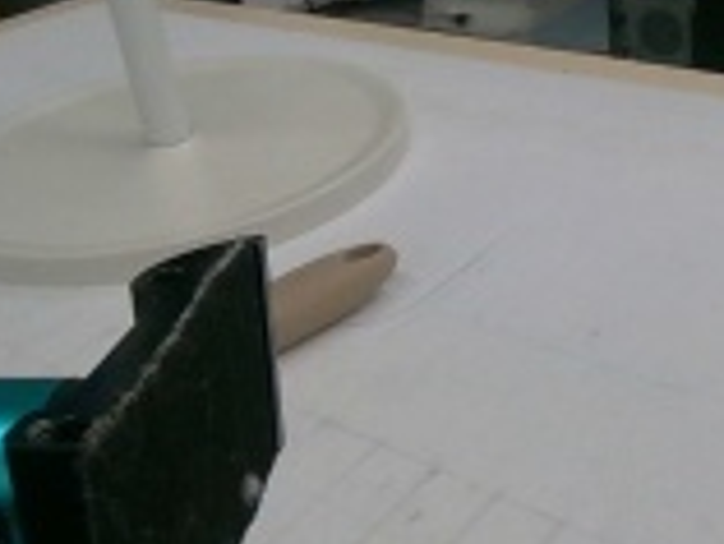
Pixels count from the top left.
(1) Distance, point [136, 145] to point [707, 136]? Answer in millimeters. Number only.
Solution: 246
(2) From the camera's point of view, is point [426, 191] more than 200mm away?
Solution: yes
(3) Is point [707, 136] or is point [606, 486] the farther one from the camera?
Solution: point [707, 136]
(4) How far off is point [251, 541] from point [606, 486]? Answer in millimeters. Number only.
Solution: 87
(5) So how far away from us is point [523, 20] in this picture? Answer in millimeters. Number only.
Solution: 2726
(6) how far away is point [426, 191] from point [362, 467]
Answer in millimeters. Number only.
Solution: 160
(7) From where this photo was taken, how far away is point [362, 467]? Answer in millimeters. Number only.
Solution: 263
